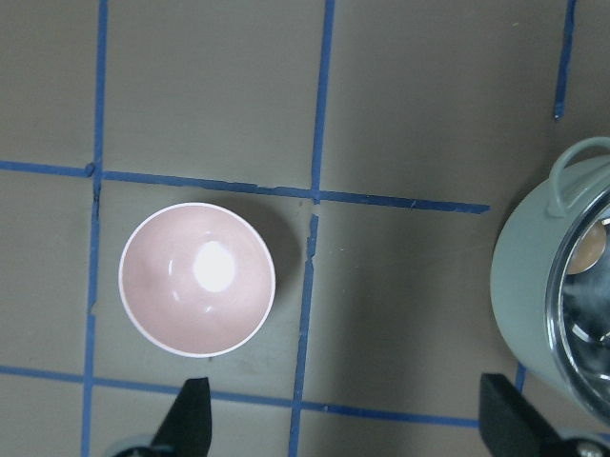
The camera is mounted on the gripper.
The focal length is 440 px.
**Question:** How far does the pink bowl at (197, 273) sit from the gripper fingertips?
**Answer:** Around 34.1 centimetres, I'd say.

